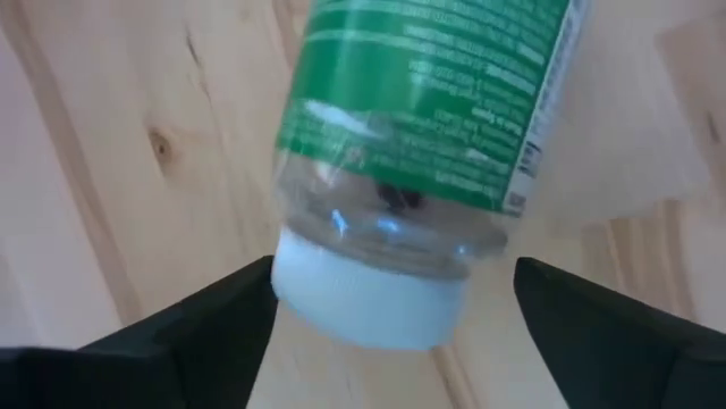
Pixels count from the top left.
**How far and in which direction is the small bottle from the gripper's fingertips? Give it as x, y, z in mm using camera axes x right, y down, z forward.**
[1, -42, -41]

